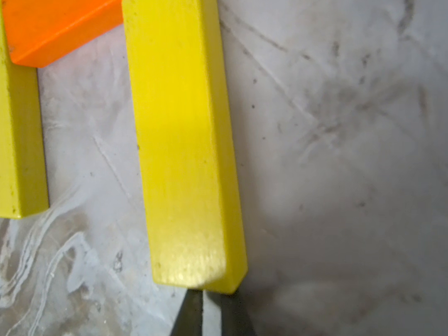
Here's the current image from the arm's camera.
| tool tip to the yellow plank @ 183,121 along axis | 1.4 cm |
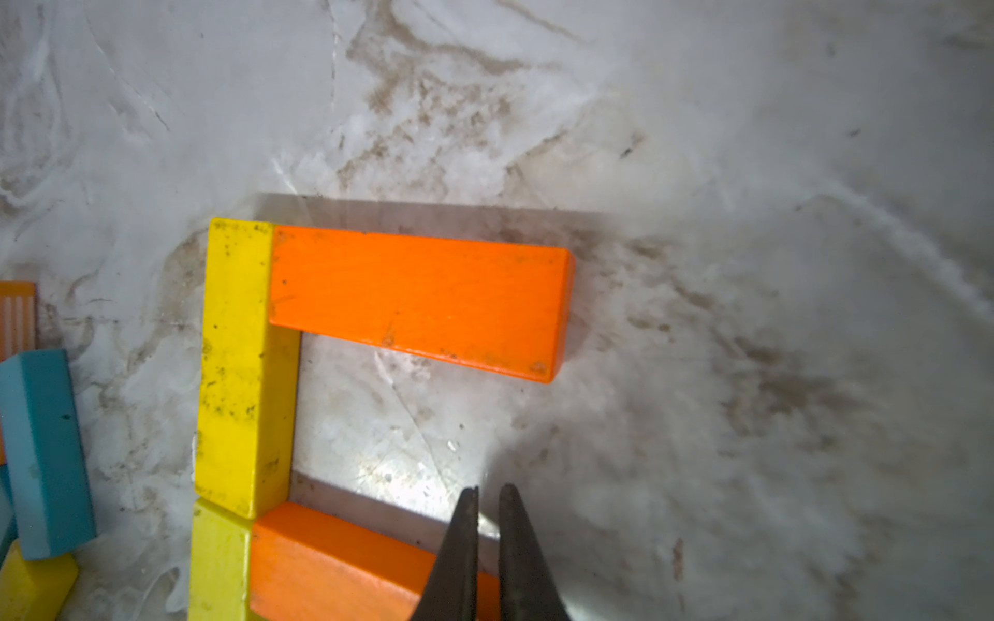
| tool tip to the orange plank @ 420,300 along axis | 1.8 cm |
